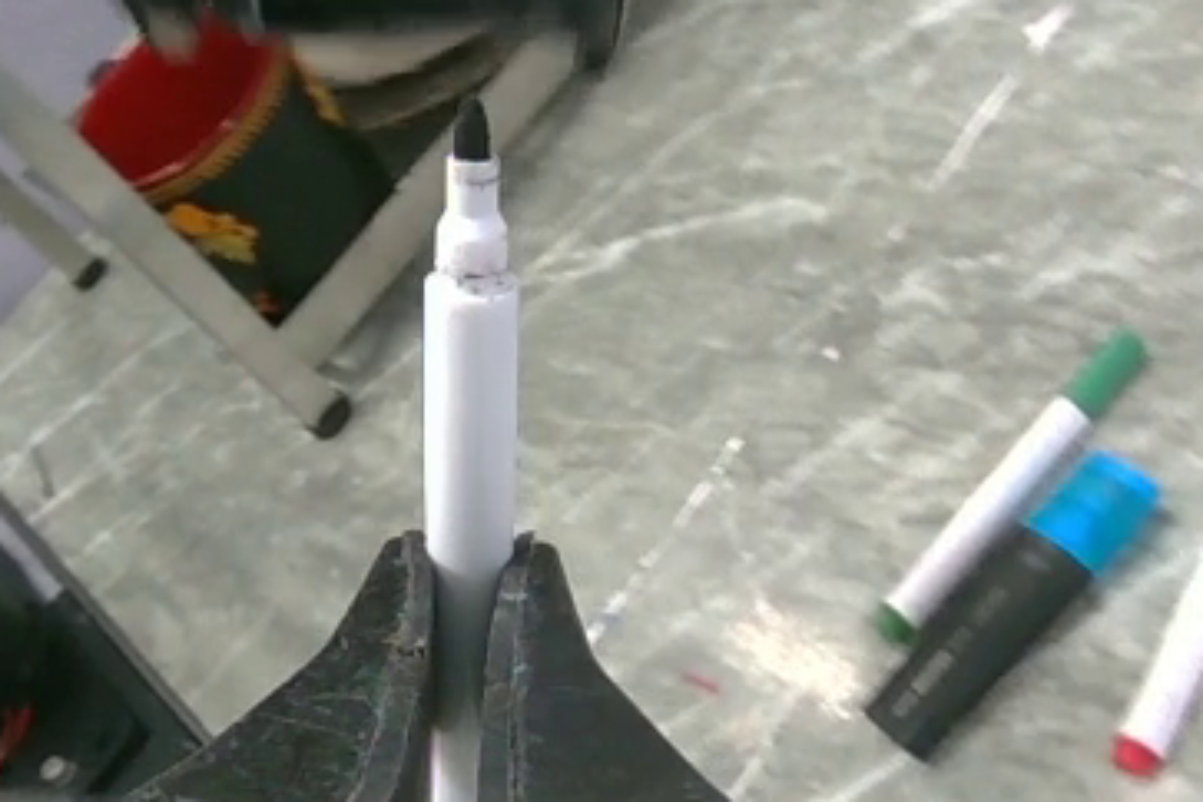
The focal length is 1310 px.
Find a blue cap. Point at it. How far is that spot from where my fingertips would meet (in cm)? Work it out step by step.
Where the fingertips would meet: pixel (471, 574), depth ≈ 14.9 cm
Blue cap: pixel (1101, 508), depth ≈ 37.6 cm
Ahead = object depth − fingertip depth = 37.6 − 14.9 = 22.7 cm
Right of the fingertips ≈ 17.4 cm
Down from the fingertips ≈ 1.0 cm
Distance = √(ahead² + right² + down²) = √(22.7² + 17.4² + 1.0²) = 28.6 cm
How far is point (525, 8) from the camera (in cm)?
28.7
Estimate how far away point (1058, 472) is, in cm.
40.6
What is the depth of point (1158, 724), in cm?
34.2
